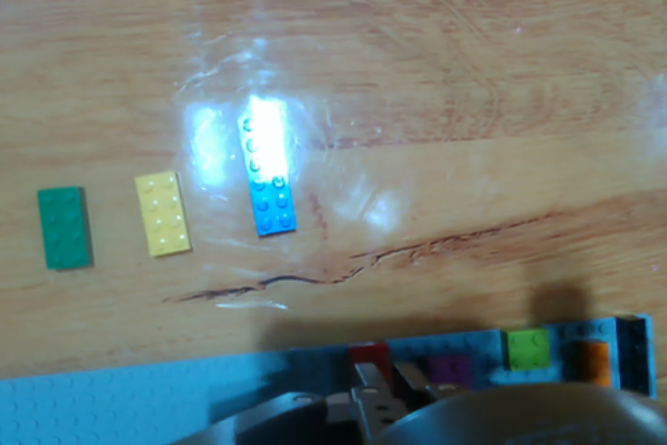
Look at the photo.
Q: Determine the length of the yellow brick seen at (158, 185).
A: Lengthwise, the yellow brick seen at (158, 185) comes in at around 3 cm.
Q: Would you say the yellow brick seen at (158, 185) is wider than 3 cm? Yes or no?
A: no
